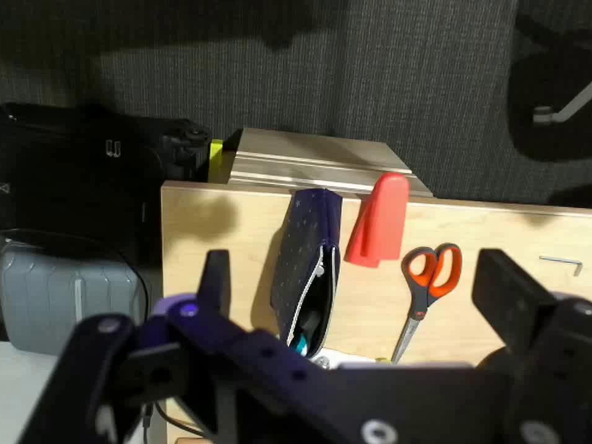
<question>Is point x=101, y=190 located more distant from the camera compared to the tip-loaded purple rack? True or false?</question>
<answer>I can't tell, because I don't see any tip-loaded purple rack.</answer>
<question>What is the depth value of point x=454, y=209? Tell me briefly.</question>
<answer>It's about 56.6 cm away.</answer>
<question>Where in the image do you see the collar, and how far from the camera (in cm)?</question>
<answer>The camera can't see the collar from here.</answer>
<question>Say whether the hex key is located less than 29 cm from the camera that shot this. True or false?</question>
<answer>False</answer>
